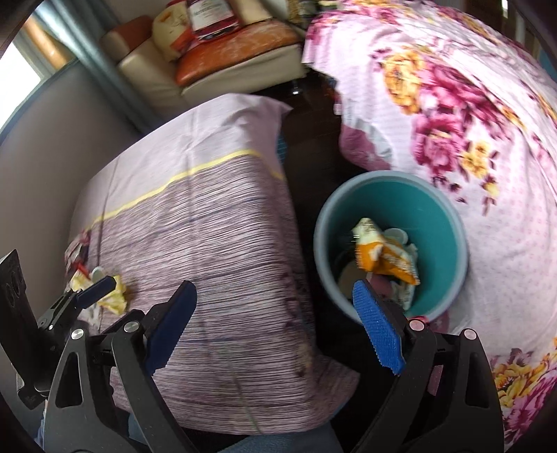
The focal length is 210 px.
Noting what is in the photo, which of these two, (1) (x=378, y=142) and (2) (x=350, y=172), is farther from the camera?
(2) (x=350, y=172)

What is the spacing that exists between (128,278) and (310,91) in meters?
1.32

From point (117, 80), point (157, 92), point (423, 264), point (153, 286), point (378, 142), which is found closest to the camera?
point (153, 286)

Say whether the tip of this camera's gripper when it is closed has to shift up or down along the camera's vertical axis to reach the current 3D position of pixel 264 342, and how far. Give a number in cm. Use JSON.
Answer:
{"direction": "down", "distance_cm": 8.7}

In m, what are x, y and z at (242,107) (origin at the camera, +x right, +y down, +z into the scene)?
(-0.062, -0.223, 0.362)

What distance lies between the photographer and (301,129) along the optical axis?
3.456 ft

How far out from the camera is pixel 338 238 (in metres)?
0.35

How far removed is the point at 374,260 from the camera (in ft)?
0.84

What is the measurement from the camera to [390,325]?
69mm

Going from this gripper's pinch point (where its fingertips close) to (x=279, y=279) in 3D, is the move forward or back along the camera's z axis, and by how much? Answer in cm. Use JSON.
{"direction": "forward", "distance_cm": 9.9}

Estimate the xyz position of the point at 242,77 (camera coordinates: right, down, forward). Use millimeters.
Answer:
(-161, -724, 864)

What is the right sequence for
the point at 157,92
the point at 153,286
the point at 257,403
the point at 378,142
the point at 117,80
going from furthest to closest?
the point at 157,92 > the point at 117,80 > the point at 378,142 > the point at 153,286 > the point at 257,403

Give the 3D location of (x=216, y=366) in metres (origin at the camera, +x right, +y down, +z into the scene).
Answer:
(-0.067, 0.163, 0.200)

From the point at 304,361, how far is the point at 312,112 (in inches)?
47.03

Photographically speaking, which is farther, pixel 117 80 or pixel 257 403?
pixel 117 80

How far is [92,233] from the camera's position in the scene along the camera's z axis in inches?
13.84

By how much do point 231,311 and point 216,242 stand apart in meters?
0.09

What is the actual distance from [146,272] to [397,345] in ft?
1.05

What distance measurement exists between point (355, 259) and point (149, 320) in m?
0.34

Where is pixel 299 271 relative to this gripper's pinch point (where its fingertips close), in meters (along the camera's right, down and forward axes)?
(0.035, 0.033, 0.181)

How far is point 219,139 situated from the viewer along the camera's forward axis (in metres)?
0.33

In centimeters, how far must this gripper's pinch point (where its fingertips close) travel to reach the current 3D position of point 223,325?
13.2

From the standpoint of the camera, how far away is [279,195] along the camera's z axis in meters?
0.35

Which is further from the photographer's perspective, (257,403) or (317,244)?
(317,244)

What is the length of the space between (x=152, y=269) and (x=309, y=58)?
0.72m

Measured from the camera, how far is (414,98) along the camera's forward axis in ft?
0.81

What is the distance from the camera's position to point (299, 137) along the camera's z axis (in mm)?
1039
